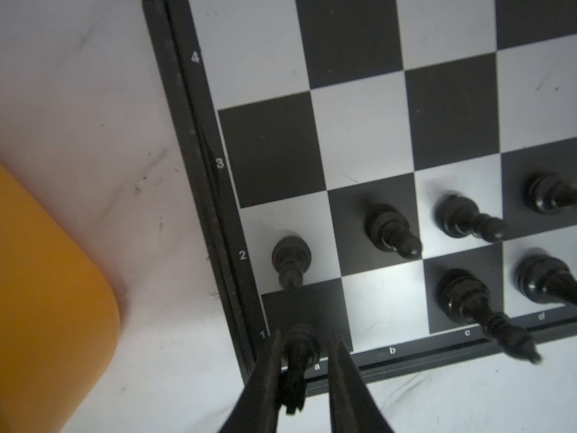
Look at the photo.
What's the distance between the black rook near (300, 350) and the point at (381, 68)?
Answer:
4.1 inches
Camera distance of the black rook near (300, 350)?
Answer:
3.7 inches
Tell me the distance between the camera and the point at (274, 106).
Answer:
3.6 inches
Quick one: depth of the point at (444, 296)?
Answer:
4.0 inches
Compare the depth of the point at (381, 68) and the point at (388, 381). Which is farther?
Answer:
the point at (388, 381)
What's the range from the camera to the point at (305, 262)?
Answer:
3.8 inches
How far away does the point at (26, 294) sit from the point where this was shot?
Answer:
3.4 inches
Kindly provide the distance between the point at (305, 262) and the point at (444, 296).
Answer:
2.5 inches
